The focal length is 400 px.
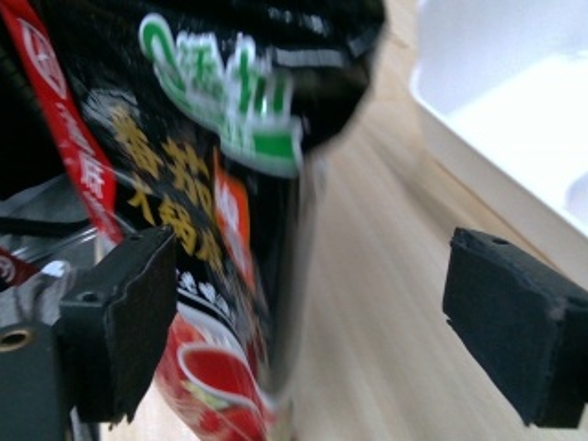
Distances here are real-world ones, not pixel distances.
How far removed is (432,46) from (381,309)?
0.145 metres

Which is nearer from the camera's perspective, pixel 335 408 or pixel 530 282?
pixel 530 282

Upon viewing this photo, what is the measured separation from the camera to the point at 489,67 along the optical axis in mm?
251

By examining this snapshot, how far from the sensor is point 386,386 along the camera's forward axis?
19.2cm

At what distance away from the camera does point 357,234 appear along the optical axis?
0.797 ft

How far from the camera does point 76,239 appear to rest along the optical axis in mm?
1288

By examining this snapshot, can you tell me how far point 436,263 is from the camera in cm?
21.9

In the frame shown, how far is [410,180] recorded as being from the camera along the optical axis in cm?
25.4

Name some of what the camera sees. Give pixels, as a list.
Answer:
- packet (204, 138)

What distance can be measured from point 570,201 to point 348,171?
12.4cm

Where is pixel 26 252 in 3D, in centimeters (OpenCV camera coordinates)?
(-92.9, 11.2, 133.0)

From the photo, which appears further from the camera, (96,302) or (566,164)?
(566,164)

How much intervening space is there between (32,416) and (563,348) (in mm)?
78

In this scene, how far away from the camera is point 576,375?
7.0 centimetres

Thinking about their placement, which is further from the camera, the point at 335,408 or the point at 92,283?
the point at 335,408

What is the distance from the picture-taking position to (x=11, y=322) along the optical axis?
0.277 m

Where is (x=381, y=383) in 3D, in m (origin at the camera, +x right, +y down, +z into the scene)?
(0.042, 0.078, 0.193)

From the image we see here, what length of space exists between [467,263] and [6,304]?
32.5 centimetres
